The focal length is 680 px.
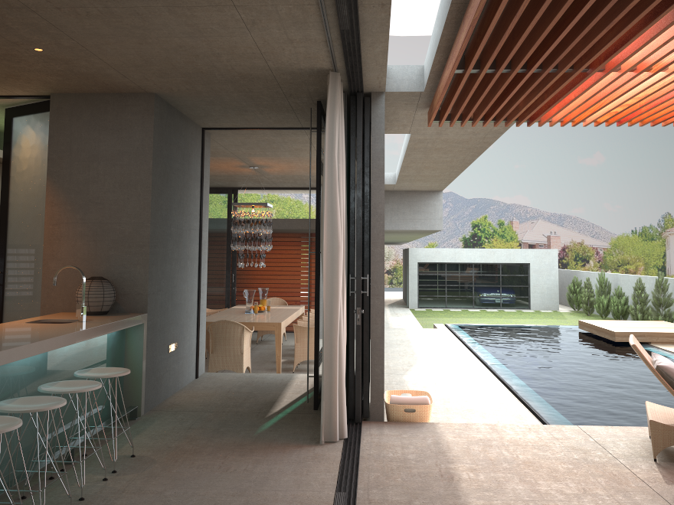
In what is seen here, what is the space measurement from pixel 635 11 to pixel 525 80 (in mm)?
1363

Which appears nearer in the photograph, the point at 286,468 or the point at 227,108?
the point at 286,468

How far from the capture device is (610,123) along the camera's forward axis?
660 cm

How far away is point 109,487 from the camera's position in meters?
4.34

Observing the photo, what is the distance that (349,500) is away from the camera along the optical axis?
417 cm

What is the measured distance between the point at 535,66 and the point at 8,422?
12.6 ft

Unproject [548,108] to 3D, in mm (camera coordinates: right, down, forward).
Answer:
(1885, -1282, 5925)

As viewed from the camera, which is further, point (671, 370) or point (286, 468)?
point (671, 370)

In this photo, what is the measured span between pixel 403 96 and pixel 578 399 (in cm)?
469

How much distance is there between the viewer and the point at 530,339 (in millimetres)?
14675

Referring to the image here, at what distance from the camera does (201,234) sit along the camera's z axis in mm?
8026

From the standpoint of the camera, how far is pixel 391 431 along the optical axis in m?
5.81

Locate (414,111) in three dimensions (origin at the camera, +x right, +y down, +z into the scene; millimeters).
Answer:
(815, -1478, 6983)

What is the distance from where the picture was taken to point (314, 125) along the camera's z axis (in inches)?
309

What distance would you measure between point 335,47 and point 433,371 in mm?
6771

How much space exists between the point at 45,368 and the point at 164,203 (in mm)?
2341

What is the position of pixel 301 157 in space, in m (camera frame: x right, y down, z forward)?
(-0.55, -1.48, 10.43)

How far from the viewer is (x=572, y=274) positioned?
3238cm

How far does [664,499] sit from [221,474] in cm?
277

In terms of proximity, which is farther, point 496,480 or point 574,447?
point 574,447

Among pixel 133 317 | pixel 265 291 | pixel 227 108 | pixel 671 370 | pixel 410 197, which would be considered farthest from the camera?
pixel 265 291

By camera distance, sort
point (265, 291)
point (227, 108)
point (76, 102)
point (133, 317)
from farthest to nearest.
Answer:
1. point (265, 291)
2. point (227, 108)
3. point (76, 102)
4. point (133, 317)

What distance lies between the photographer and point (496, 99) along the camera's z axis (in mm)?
6012
